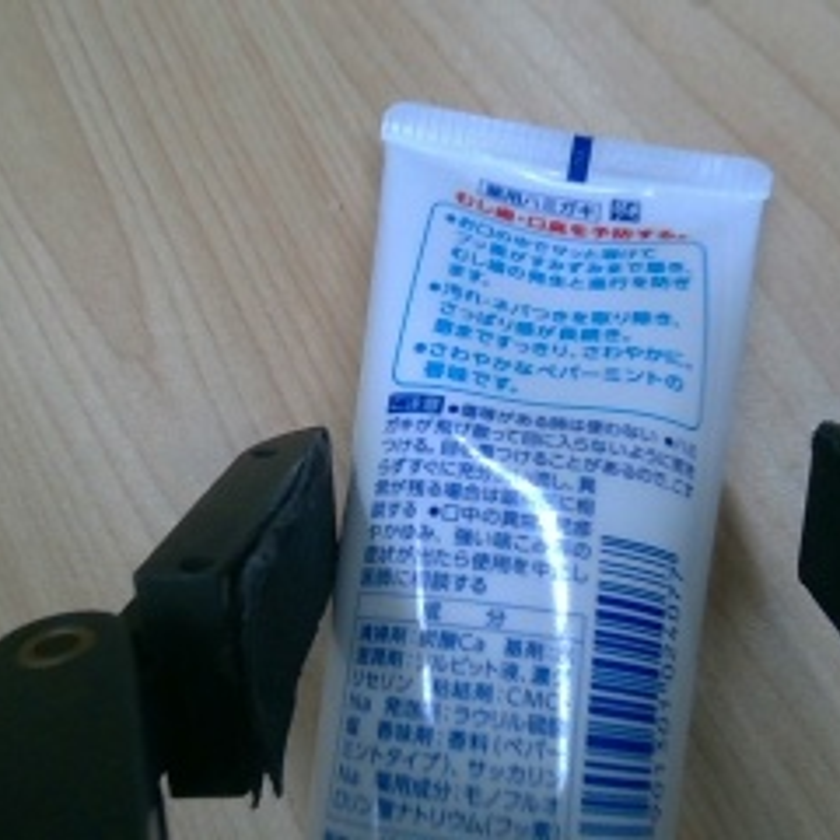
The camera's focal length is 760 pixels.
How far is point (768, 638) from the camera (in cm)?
11.4
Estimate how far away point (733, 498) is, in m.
0.118
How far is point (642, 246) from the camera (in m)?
0.113
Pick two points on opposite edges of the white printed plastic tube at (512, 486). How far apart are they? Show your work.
Physical size ≈ 4.8 cm
Edge pixels: (354, 469), (716, 508)
Apparent size = √((716 - 354)² + (508 - 469)²) = 364 px
